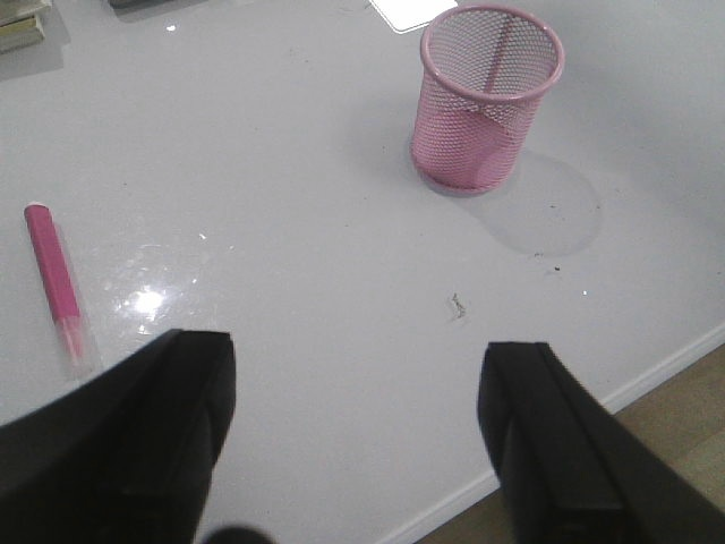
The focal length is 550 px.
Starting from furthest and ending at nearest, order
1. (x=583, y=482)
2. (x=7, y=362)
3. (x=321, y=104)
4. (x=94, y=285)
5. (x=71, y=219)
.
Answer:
(x=321, y=104) → (x=71, y=219) → (x=94, y=285) → (x=7, y=362) → (x=583, y=482)

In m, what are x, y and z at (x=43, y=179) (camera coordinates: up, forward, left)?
(0.049, 0.411, 0.235)

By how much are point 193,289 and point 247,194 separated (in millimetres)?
83

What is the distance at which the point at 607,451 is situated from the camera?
0.262 ft

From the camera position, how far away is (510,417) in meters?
0.091

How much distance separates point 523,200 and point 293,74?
8.64 inches

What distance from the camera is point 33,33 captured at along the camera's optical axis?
0.477 meters

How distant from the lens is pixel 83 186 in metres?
0.409

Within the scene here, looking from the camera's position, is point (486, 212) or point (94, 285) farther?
point (486, 212)

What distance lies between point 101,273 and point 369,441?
208 mm

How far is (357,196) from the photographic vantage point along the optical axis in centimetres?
41.1

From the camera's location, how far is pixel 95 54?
0.481m

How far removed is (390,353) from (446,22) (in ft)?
0.722

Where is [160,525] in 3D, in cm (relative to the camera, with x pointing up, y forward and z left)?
(-3.7, 7.4, 2.7)

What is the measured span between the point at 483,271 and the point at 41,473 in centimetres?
33.6

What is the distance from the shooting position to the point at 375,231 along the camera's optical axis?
1.296 feet

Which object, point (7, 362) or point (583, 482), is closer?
point (583, 482)

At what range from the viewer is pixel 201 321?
1.172 feet

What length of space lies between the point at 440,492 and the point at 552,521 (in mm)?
257

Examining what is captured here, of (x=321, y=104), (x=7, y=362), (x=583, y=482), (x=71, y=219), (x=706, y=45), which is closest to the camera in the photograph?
(x=583, y=482)

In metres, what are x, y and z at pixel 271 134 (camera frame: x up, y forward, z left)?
(0.089, 0.440, 0.073)

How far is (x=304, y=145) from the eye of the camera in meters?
0.434
